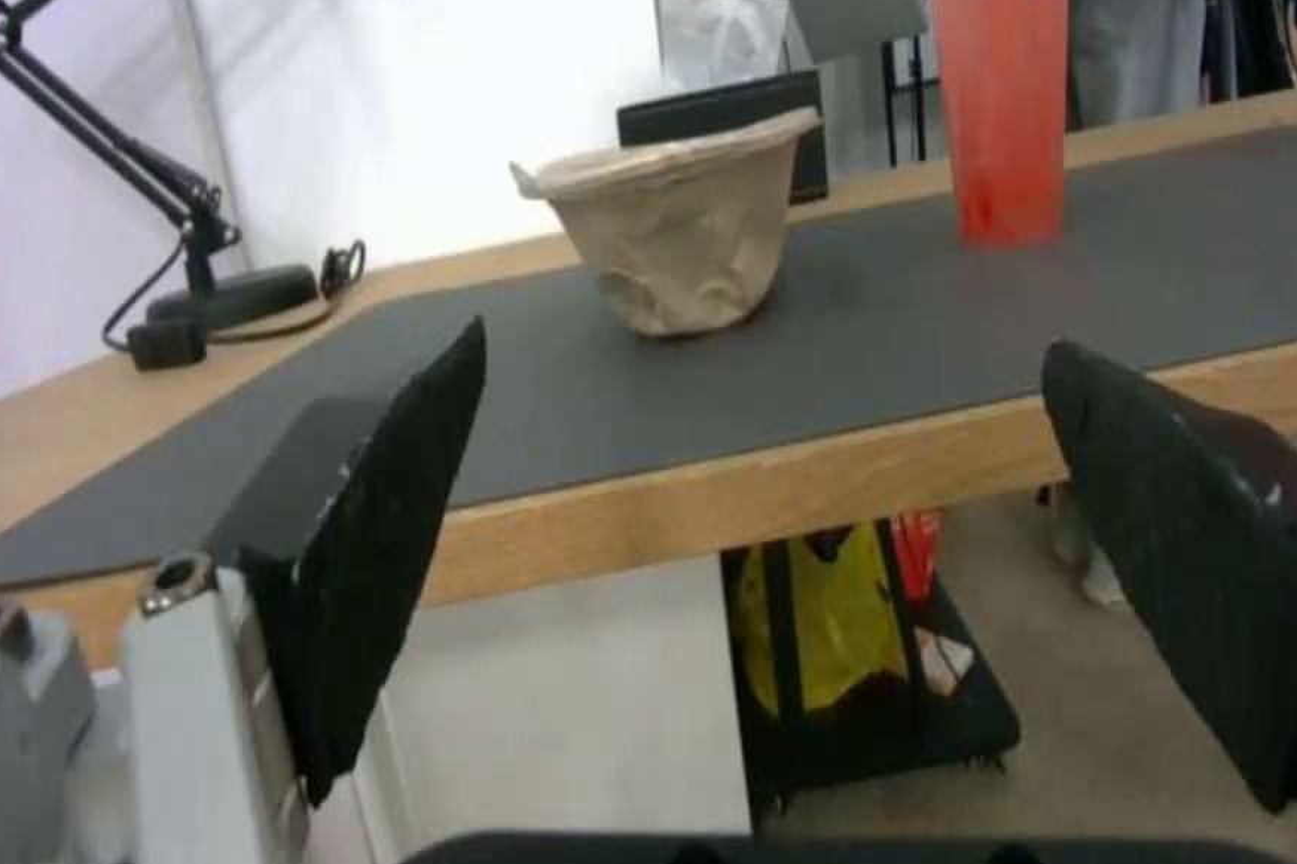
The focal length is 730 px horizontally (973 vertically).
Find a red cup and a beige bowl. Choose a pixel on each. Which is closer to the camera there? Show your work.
Red cup: pixel (997, 21), depth ≈ 37.0 cm
Beige bowl: pixel (680, 222), depth ≈ 30.7 cm
Compare the depths: 30.7 < 37.0
Closer to the camera: beige bowl
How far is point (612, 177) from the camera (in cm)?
28.6
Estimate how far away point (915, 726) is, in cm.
115.8
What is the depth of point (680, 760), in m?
1.004
